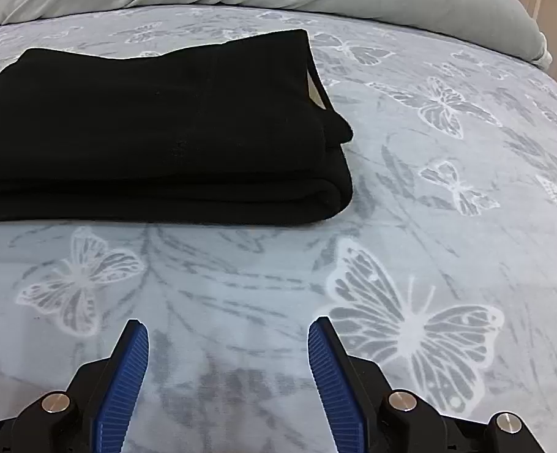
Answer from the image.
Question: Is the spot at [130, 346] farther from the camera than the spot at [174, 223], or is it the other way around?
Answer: the spot at [174, 223]

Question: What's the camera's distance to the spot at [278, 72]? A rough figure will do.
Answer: approximately 0.27 m

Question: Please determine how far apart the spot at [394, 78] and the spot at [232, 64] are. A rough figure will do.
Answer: approximately 0.27 m

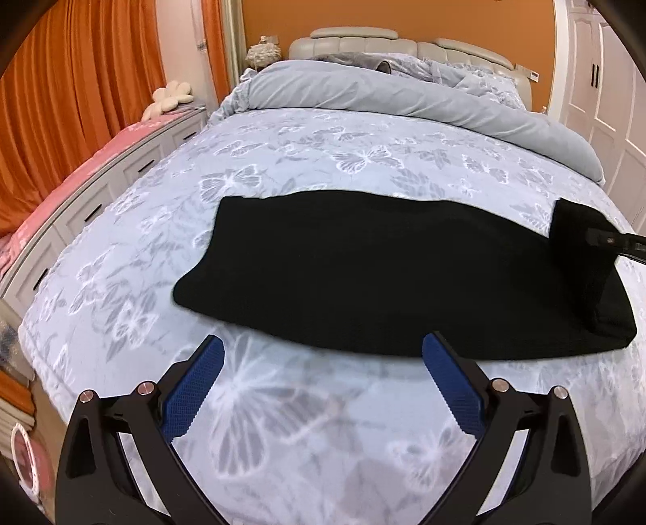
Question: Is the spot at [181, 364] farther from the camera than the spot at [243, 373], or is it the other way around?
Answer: the spot at [243, 373]

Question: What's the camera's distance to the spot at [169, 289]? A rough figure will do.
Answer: approximately 0.26 m

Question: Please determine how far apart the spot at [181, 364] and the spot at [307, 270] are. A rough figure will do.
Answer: approximately 0.18 m

